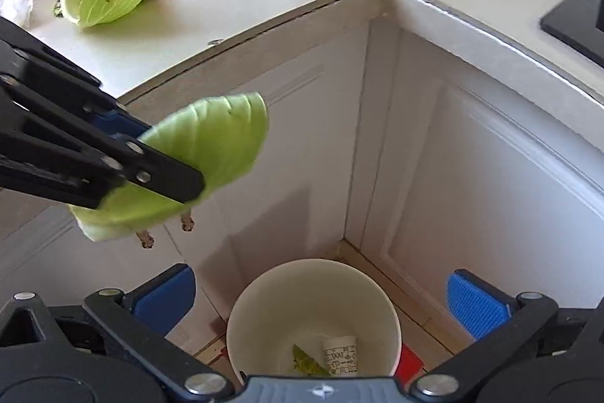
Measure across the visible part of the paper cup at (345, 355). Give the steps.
Actual size ≈ 6.0 cm
Endpoints: (324, 357), (357, 355)
Size in the image = √((357 − 324)² + (357 − 355)²) = 33 px
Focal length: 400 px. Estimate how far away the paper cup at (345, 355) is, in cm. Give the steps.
Depth = focal length × actual size ÷ size in the image = 400 × 6.0 ÷ 33 = 72.7 cm
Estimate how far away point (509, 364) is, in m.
0.062
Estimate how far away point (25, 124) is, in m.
0.098
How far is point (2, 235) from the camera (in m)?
0.241
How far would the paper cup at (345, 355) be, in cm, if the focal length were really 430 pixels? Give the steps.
Depth = focal length × actual size ÷ size in the image = 430 × 6.0 ÷ 33 = 78.2 cm
